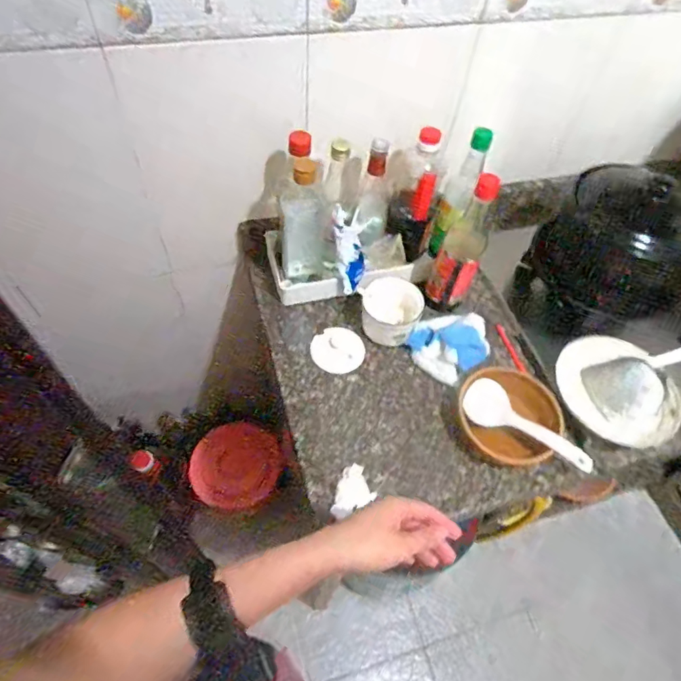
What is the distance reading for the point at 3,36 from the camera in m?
0.532

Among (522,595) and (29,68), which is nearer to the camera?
(29,68)

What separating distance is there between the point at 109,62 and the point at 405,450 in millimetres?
617

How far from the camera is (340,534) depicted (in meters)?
0.425

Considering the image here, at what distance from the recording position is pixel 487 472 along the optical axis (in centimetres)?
67.6

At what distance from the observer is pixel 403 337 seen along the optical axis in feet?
2.438

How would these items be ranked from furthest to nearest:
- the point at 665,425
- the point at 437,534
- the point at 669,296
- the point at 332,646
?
the point at 332,646 → the point at 669,296 → the point at 665,425 → the point at 437,534

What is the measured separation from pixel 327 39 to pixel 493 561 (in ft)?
4.243

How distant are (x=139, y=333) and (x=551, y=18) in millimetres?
798

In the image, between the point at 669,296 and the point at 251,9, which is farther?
the point at 669,296

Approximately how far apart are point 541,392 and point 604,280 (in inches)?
11.46

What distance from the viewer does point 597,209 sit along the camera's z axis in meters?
0.828

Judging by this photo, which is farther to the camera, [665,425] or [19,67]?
[665,425]

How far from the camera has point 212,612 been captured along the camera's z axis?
39.2 cm

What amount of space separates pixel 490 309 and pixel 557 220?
19.8 cm

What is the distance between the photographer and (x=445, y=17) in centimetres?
64.7

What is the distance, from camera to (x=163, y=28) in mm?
570

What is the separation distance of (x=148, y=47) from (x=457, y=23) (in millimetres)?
406

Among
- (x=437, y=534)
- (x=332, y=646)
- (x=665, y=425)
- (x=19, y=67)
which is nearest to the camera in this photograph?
(x=437, y=534)

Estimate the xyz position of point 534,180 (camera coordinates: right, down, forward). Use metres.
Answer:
(0.371, -0.307, 0.927)

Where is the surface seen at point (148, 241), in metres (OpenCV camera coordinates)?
(-0.309, -0.159, 0.779)

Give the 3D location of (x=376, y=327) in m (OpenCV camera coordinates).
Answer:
(0.056, -0.020, 0.744)

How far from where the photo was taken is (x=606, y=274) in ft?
2.793
